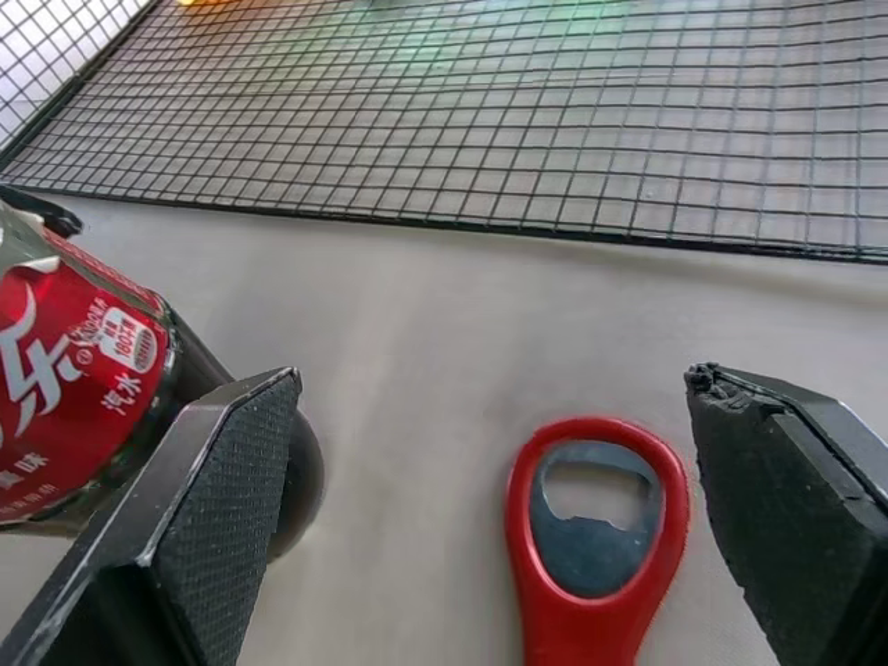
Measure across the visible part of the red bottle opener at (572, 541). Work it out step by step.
Real size ≈ 4.4 cm
Opposite edges: (508, 541), (684, 541)
Size in the image = 684 - 508 = 176 px
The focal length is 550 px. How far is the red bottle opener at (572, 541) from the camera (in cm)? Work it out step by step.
Depth = focal length · real size / size in the image = 550 · 4.4 / 176 = 13.8 cm
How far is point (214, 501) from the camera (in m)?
0.07
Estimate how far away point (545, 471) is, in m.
0.16
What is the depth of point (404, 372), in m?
0.19
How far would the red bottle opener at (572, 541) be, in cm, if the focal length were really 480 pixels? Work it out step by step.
Depth = focal length · real size / size in the image = 480 · 4.4 / 176 = 12.0 cm
